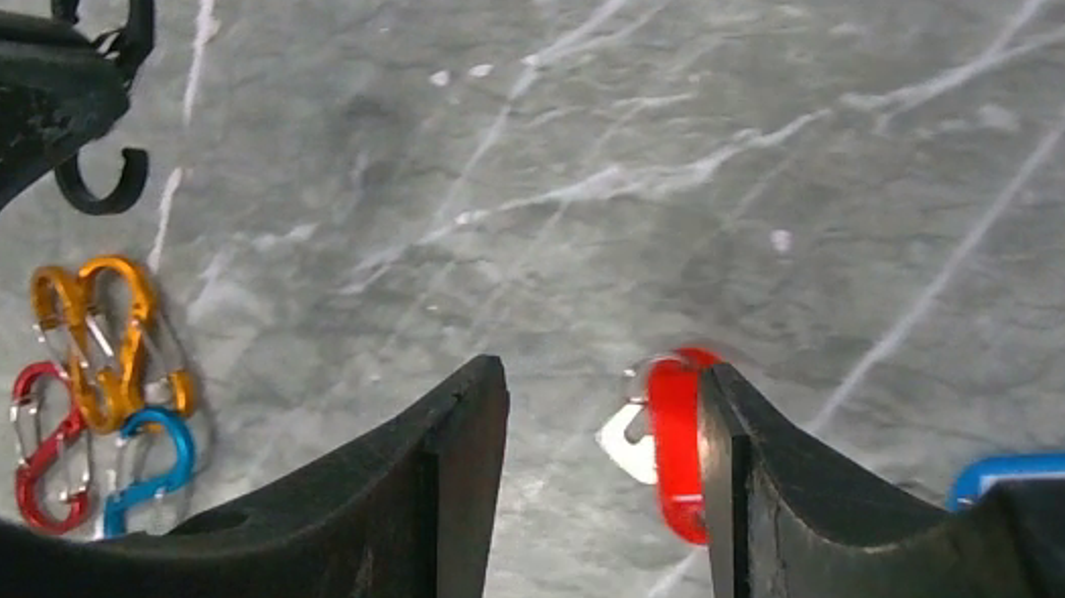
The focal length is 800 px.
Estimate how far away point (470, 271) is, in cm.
20.3
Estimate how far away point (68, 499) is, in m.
0.230
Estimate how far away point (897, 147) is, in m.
0.181
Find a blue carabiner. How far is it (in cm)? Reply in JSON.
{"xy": [171, 481], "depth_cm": 21.9}
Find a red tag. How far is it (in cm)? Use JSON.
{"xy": [671, 379], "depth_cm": 19.1}
